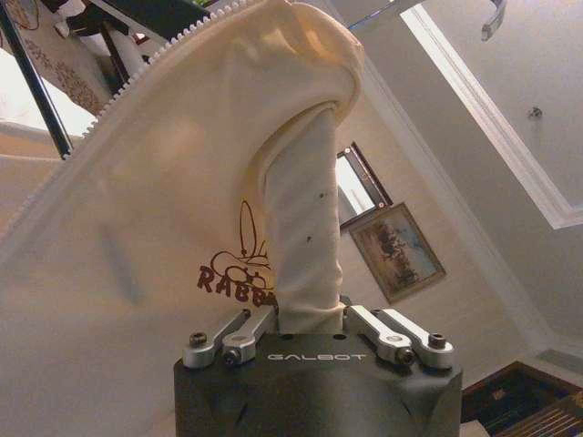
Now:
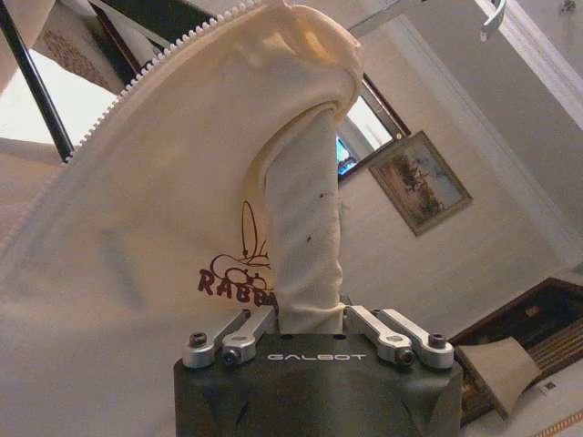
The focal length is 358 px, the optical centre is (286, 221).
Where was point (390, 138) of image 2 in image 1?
[373, 206]
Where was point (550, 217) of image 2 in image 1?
[519, 300]
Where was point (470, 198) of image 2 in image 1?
[444, 272]
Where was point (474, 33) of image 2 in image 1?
[456, 123]
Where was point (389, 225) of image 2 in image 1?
[364, 290]
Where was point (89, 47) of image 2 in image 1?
[97, 83]
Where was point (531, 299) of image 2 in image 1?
[499, 382]
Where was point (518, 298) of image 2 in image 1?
[486, 379]
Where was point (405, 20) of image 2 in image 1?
[395, 101]
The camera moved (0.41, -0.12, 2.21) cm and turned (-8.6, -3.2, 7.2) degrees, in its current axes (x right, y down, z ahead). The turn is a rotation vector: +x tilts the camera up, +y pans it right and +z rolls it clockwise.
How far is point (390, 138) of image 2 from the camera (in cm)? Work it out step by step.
Match in image 1: (373, 206)
Lens distortion: small
With the camera's turn undone = (373, 206) rotated by (8.6, 3.2, -7.2) degrees = (390, 138)
Parallax in x = 390 − 390 = 0 px, too small to triangulate
Depth ≈ 344.3 cm
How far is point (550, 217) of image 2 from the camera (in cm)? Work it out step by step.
Match in image 1: (519, 300)
Lens distortion: small
With the camera's turn undone = (519, 300) rotated by (8.6, 3.2, -7.2) degrees = (550, 216)
Parallax in y = 216 − 217 = -1 px, too small to triangulate
Depth ≈ 324.7 cm
